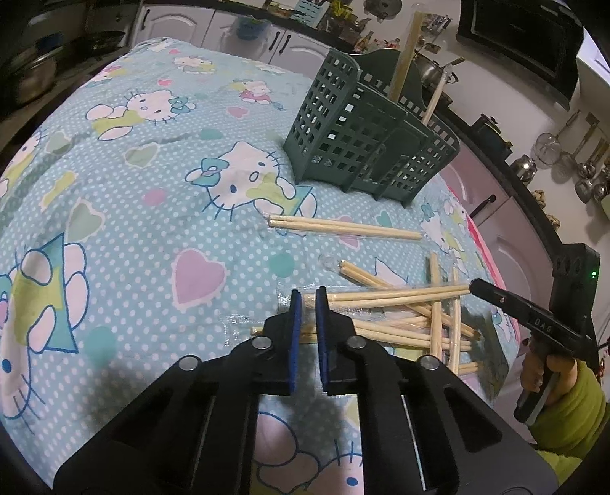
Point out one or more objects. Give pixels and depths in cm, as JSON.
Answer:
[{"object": "bench", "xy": [114, 190], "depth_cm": 11.6}]

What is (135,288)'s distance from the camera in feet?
0.314

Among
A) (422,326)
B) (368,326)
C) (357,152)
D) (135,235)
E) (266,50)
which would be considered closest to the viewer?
(135,235)

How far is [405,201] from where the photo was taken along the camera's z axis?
293 millimetres

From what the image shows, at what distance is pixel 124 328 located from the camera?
82 millimetres

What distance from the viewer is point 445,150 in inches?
8.81

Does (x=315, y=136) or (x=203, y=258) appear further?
(x=315, y=136)

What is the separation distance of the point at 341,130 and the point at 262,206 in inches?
3.64

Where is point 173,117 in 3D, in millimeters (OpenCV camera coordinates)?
(-134, -127, 188)

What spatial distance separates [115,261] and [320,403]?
135mm

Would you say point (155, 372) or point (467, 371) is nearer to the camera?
point (155, 372)

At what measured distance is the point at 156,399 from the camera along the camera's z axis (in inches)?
1.94

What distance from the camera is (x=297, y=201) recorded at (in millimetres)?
193

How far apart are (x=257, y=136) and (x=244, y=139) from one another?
0.062 ft

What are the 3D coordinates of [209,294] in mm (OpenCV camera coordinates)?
(-50, 28, 115)

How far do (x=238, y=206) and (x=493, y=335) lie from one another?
351 mm

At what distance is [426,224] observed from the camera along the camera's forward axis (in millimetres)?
294

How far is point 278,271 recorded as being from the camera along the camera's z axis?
0.144 meters
